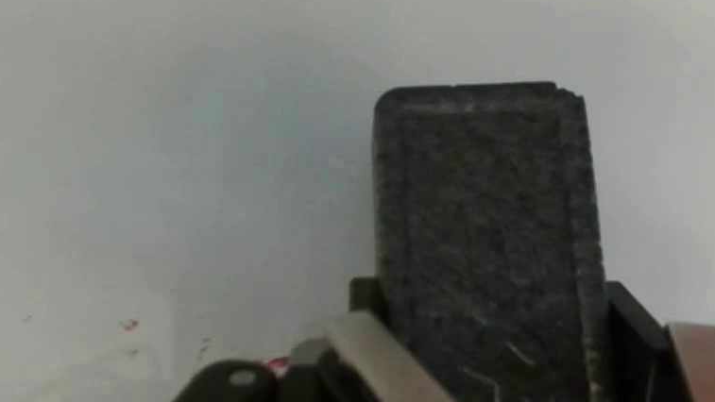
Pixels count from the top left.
Operator: For this image, determine the depth of point (448,266). Use centimeters. Number only.
Robot: 14.5
Operator: Along the viewing direction, how far away is point (587,381) (centimeters)? Number only.
Robot: 14.0
Operator: What's the z-distance of point (214,139) from the camera (centimeters)? Number only.
Robot: 21.0
Operator: the depth at point (269,73) (centimeters)? Number only.
Robot: 21.9
